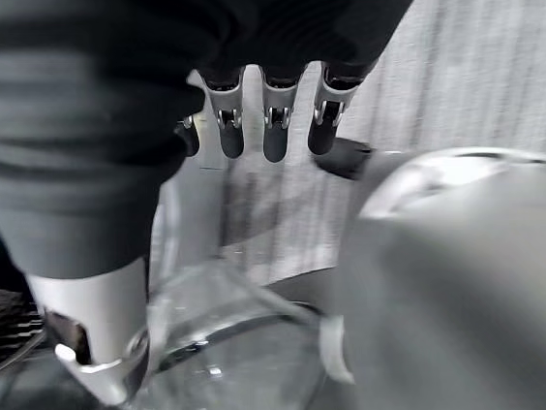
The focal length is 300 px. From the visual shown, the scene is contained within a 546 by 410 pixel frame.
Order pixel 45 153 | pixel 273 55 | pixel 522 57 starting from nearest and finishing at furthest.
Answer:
1. pixel 45 153
2. pixel 273 55
3. pixel 522 57

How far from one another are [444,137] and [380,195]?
16.98 inches

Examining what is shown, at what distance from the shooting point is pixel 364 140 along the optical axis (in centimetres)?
58.7

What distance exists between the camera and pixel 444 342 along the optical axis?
10.5 cm

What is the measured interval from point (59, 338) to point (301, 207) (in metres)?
0.556

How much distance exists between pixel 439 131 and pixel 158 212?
0.467 meters

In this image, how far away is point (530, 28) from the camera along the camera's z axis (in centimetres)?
50.6

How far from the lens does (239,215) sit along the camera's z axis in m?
0.610

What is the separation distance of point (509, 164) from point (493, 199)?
3.5 centimetres

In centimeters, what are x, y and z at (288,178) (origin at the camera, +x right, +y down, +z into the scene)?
(2.8, -5.0, 59.7)

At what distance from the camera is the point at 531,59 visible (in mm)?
508

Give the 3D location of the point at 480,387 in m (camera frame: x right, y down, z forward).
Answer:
(0.060, 0.053, 0.090)

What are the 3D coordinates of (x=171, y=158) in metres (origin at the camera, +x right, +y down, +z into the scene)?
(-0.020, -0.009, 0.059)

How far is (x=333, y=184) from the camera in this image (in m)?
0.589

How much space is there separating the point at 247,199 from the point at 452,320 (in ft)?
1.678

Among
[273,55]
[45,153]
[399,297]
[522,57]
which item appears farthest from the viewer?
[522,57]

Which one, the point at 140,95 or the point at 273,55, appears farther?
the point at 273,55

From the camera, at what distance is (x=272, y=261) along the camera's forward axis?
2.030 feet

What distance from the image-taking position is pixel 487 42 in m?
0.520

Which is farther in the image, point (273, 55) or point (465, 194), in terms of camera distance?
point (465, 194)

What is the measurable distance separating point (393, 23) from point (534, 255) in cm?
9.3

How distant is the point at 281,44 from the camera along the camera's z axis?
7.5cm

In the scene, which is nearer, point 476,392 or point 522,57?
point 476,392
